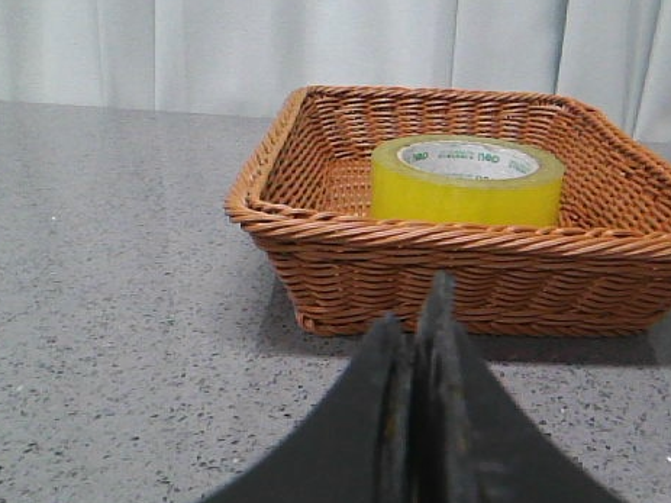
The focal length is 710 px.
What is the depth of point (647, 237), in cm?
30.4
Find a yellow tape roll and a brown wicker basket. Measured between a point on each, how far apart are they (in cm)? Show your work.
Yellow tape roll: pixel (465, 180), depth ≈ 36.9 cm
Brown wicker basket: pixel (393, 264), depth ≈ 30.2 cm
Gap across the image ≈ 5.2 cm
Depth gap = 36.9 − 30.2 = 6.7 cm
Distance = √(gap across the image² + depth gap²) = √(5.2² + 6.7²) = 8.5 cm
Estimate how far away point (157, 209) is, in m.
0.489
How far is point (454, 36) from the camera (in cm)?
75.4
